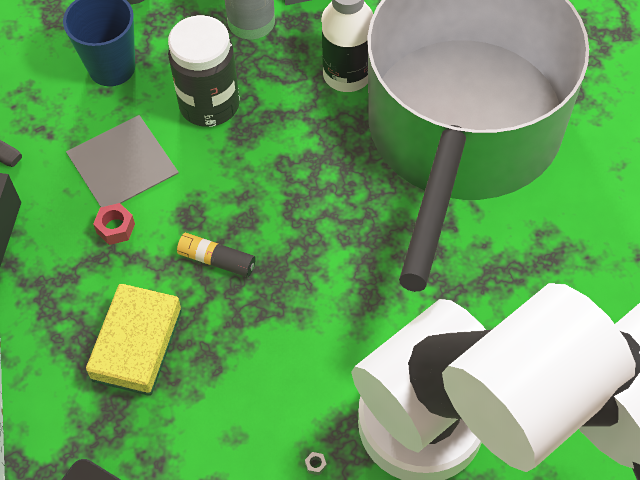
The spot at pixel x=203, y=69 to the tile at x=122, y=162, how far, in m? No need to be exact. Return JSON. Answer: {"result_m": 0.13}
Checking: how far is the tile at x=122, y=162 from my camera right now, in m? No need to be exact. Return JSON. Answer: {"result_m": 1.12}
So how far is the cup at x=100, y=28 from the pot at x=474, y=89, in m? No need to be exact. Return JSON. Answer: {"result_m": 0.38}
Estimate the distance between the camera and the sponge at x=134, y=339. I need it in m. No need to be exact. Return JSON. Answer: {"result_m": 1.00}
what is distance of the cup at x=100, y=28 to the camera
I need it in m. No need to be exact. Return JSON. Answer: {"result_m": 1.16}
Estimate the distance that separates the sponge at x=134, y=339 and the spot at pixel x=513, y=95. I need it in m. No need to be exact. Return JSON. Answer: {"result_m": 0.45}
Camera-to-spot at pixel x=625, y=62 range, in m? No need to be exact. Return JSON. Answer: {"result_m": 1.17}
Along the viewing direction, how far away is the pot at x=474, y=89, in m? No need to be exact. Return JSON. Answer: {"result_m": 1.15}
